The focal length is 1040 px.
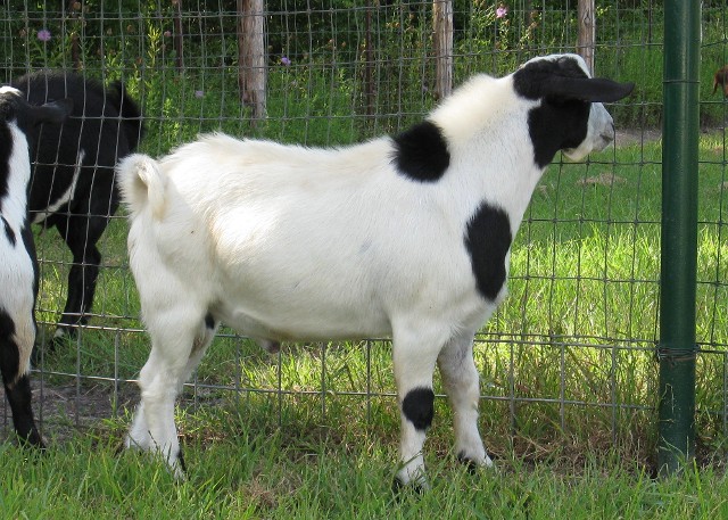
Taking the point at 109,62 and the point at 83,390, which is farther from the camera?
the point at 109,62

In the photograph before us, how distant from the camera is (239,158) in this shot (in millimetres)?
3824

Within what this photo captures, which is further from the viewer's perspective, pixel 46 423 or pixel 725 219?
pixel 725 219

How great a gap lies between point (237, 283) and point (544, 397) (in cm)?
142

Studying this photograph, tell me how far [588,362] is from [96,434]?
82.0 inches

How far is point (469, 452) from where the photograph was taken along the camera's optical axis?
390 centimetres

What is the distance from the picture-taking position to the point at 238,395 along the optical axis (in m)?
4.42

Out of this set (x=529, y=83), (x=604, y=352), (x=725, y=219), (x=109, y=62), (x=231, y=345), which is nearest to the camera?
(x=529, y=83)

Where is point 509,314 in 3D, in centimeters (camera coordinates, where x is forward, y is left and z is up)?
(516, -72, -27)

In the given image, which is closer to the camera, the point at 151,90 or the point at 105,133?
the point at 105,133

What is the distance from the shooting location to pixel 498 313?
505 centimetres

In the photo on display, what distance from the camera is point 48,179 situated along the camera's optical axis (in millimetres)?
5770

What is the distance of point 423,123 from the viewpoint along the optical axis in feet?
12.3

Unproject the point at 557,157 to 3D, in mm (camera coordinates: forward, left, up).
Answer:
(7492, -1391, 734)

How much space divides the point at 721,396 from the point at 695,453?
29 centimetres

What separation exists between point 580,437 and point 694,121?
4.26 ft

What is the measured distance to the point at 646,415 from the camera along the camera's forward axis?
4070mm

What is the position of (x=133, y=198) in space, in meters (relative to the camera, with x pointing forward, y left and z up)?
(3.84, 0.85, 0.23)

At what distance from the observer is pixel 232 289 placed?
3.71 meters

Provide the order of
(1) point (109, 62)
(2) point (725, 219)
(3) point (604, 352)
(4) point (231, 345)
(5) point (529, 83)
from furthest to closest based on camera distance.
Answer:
(1) point (109, 62)
(2) point (725, 219)
(4) point (231, 345)
(3) point (604, 352)
(5) point (529, 83)

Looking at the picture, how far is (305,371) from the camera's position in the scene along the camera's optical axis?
15.3 feet

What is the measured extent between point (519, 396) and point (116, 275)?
3.21m

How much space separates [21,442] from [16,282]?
631 millimetres
